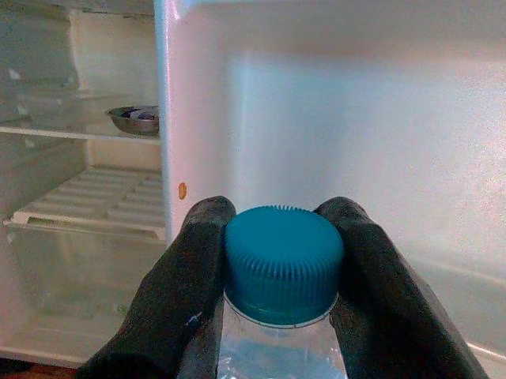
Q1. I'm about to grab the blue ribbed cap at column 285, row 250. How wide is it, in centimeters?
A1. 2.6 cm

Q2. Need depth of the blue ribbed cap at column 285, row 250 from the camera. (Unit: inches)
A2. 2.8 in

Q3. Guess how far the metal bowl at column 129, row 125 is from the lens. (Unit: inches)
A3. 18.5 in

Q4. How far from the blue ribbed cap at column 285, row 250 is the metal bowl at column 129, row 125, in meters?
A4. 0.454 m

